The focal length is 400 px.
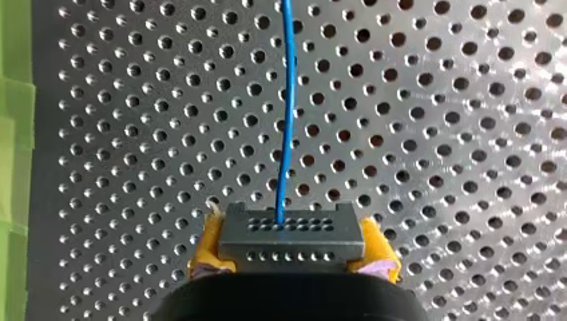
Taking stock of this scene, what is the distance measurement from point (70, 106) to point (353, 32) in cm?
19.3

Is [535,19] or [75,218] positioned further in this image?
[75,218]

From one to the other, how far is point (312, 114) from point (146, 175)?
12.4 centimetres

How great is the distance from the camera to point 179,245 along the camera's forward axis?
0.951ft

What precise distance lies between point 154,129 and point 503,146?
219 mm

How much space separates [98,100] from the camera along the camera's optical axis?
27.1cm

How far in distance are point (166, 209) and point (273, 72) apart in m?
0.121

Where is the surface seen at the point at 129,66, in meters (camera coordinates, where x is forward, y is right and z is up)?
(0.262, -0.101, 0.068)

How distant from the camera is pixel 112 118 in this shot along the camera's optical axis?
0.272 m

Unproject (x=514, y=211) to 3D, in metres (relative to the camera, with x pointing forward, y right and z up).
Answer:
(0.250, 0.141, -0.025)

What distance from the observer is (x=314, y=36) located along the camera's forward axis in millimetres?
240

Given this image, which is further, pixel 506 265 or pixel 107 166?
pixel 107 166

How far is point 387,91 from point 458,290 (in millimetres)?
141

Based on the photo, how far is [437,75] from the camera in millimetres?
235

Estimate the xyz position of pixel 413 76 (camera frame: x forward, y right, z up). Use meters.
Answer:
(0.237, 0.076, 0.056)

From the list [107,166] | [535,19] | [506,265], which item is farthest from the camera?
[107,166]

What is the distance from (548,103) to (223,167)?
0.198m

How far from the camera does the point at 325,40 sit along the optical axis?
0.787ft

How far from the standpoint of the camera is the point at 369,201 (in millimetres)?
262

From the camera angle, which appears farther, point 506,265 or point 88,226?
point 88,226

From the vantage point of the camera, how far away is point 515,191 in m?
0.244

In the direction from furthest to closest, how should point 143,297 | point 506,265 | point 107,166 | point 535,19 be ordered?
point 143,297
point 107,166
point 506,265
point 535,19

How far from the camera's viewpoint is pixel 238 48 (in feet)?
0.815
